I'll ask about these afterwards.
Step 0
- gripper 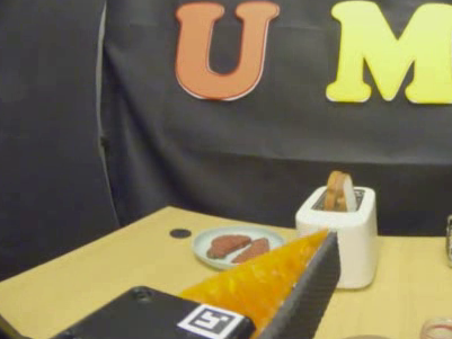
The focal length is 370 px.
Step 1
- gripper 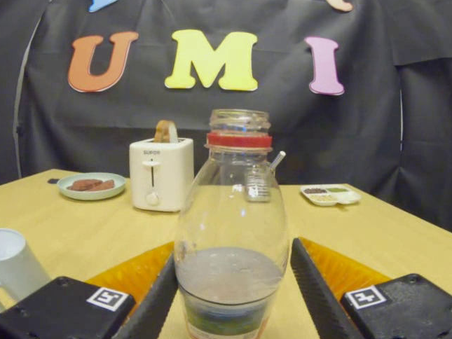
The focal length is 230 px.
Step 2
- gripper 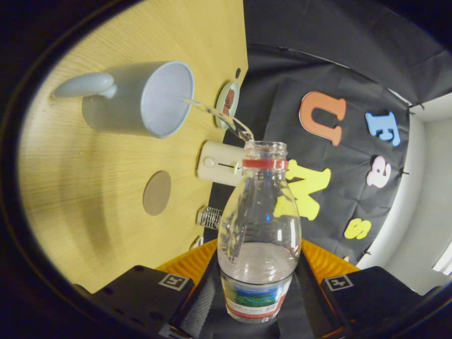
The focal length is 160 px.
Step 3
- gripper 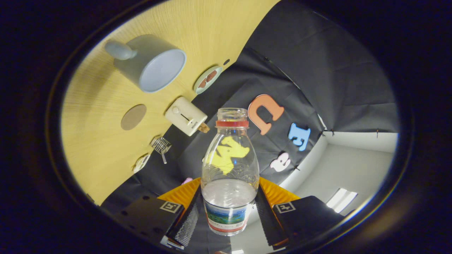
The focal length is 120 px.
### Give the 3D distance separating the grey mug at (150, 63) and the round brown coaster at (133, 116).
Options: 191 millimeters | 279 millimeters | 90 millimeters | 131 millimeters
279 millimeters

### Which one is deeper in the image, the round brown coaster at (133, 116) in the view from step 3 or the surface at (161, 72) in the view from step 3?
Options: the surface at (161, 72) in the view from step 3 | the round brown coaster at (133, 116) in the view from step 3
the round brown coaster at (133, 116) in the view from step 3

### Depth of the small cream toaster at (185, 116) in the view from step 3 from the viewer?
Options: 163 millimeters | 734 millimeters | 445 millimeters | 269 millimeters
445 millimeters

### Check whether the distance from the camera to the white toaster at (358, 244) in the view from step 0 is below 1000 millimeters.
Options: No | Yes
Yes

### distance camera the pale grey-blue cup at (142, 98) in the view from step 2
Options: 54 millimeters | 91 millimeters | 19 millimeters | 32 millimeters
91 millimeters

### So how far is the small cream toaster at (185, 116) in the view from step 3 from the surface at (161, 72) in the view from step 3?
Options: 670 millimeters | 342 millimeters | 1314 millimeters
342 millimeters

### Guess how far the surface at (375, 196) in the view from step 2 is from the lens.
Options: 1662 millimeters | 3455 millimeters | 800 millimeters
800 millimeters

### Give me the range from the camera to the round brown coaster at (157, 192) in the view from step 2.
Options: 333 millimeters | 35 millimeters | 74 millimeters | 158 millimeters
333 millimeters

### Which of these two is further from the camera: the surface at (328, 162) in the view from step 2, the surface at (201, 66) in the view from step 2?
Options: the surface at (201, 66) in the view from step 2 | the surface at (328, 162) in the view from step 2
the surface at (328, 162) in the view from step 2

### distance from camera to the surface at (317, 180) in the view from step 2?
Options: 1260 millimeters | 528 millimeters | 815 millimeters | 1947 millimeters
815 millimeters

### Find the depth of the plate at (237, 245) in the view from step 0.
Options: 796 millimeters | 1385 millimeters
796 millimeters

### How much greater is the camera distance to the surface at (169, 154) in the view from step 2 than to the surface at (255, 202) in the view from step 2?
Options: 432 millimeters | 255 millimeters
255 millimeters

